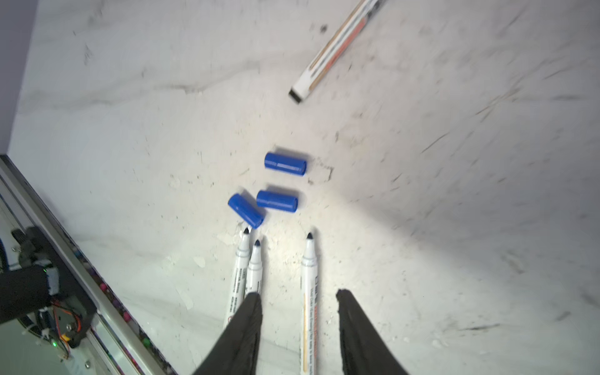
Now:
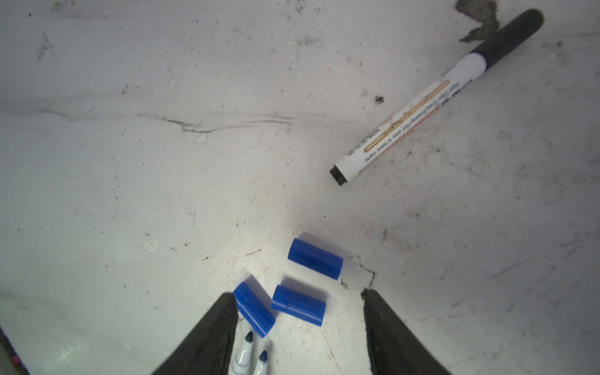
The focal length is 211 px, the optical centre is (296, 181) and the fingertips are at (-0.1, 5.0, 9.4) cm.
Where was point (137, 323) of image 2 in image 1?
[173, 240]
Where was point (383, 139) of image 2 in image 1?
[322, 56]
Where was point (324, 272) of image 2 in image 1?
[294, 174]
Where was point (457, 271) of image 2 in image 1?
[393, 153]
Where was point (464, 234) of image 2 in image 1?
[397, 122]
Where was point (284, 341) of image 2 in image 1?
[272, 233]
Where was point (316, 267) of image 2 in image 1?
[287, 171]
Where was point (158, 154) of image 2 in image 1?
[171, 114]
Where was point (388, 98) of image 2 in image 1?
[330, 25]
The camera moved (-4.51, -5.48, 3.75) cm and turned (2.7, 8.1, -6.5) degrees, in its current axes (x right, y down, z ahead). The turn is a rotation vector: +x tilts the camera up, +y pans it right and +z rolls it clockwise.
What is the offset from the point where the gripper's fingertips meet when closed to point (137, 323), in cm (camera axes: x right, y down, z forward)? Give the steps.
Same point in image 1: (173, 240)
Lens distortion: small
Without the rotation = (173, 240) rotated by (-2.7, -8.1, 6.5) degrees = (119, 240)
Parallax in y = 240 - 323 = -83 px
Pixels from centre = 240 - 181 = 59 px
Depth = (focal length * move down - pixels from centre * move ahead) / parallax = (211 * (-5.48) - 59 * 3.75) / (-83) = (-1156.28 - 221.25) / (-83) = -1377.53 / (-83) = 16.6 cm
Right of the camera ≈ -12.6 cm
Down from the camera ≈ 10.5 cm
Offset = (right, down, depth) - fingertips = (-12.6, 10.5, 16.6) - (-0.1, 5.0, 9.4) = (-12.5, 5.5, 7.2) cm
Between the fingers? no
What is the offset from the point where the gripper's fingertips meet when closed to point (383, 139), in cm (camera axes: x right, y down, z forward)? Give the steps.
Same point in image 1: (322, 56)
Lens distortion: small
Without the rotation = (322, 56) rotated by (-2.7, -8.1, 6.5) degrees = (305, 72)
Parallax in x = 305 - 383 = -78 px
Pixels from centre = 305 - 296 = 9 px
Depth = (focal length * move right - pixels from centre * move ahead) / parallax = (211 * (-4.51) - 9 * 3.75) / (-78) = (-951.61 - 33.75) / (-78) = -985.36 / (-78) = 12.6 cm
Right of the camera = (x - centre x) * depth / focal length = (383 - 296) * 12.6 / 211 = 5.2 cm
Down from the camera = (y - centre y) * depth / focal length = (139 - 181) * 12.6 / 211 = -2.5 cm
Offset = (right, down, depth) - fingertips = (5.2, -2.5, 12.6) - (-0.1, 5.0, 9.4) = (5.3, -7.5, 3.2) cm
Between the fingers? no
